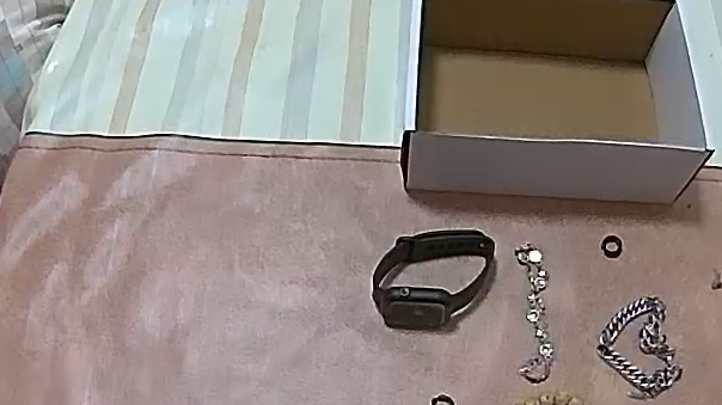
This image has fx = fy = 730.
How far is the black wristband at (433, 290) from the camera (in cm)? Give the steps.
Real size ≈ 5.9 cm
Opposite edges: (433, 232), (433, 329)
Apparent size = 329 - 232 = 97 px
Distance from the camera = focal length * real size / apparent size = 730 * 5.9 / 97 = 44.4 cm
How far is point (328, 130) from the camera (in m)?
0.482
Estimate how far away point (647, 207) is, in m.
0.461
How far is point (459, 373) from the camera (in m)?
0.411
